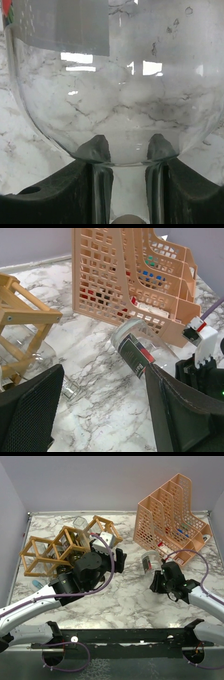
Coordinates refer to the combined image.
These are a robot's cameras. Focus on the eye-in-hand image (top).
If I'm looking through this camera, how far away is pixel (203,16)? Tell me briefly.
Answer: It's about 0.150 m away.
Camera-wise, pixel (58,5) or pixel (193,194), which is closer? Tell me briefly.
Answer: Pretty sure it's pixel (193,194).
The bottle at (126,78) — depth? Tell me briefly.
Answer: That's 0.178 m.
